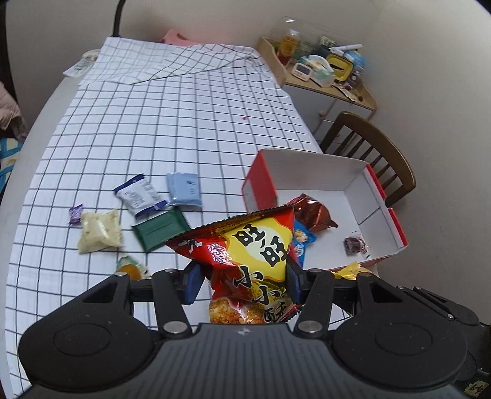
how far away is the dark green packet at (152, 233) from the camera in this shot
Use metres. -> 0.343 metres
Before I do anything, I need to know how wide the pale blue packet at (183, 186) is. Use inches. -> 2.1 inches
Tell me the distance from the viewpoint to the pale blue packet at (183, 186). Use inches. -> 15.7 inches
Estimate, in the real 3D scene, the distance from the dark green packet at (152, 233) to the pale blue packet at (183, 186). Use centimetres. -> 10.3 centimetres
